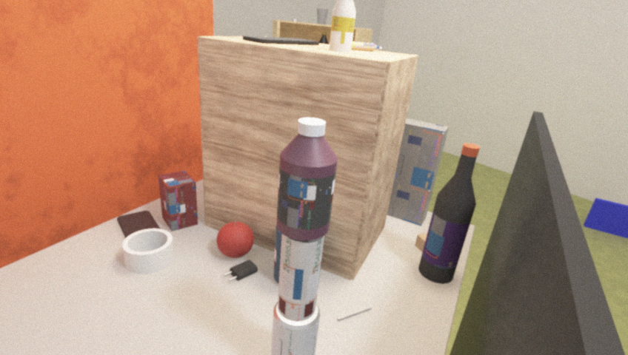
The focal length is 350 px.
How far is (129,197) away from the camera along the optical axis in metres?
1.12

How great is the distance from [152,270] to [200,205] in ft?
0.94

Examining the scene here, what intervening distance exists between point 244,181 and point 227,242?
0.445 ft

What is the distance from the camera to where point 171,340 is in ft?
1.88

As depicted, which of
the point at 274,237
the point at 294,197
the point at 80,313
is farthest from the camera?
the point at 274,237

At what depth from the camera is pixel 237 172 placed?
2.562 ft

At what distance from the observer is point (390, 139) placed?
72.9 centimetres

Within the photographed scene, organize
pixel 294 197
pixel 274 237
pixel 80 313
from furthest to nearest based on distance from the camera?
1. pixel 274 237
2. pixel 80 313
3. pixel 294 197

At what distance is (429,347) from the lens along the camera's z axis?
60.6 cm

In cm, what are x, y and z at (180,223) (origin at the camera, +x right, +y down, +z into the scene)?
(-32.3, 11.2, 85.5)

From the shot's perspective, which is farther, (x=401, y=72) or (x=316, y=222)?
(x=401, y=72)

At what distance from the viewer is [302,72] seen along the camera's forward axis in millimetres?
635

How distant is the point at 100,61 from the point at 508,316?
1.05m

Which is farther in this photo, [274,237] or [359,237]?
[274,237]

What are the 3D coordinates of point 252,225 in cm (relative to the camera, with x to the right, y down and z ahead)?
(-14.1, 11.2, 81.5)

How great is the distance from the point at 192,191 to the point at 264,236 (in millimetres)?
205

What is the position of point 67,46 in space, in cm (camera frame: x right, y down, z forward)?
(-59.0, -31.3, 84.9)

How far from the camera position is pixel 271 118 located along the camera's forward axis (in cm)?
69.6

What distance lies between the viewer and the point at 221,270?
29.08 inches

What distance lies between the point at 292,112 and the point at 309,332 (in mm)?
386

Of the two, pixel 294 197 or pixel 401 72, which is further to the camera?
pixel 401 72

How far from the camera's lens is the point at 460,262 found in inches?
33.10

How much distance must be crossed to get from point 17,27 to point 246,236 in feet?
2.17
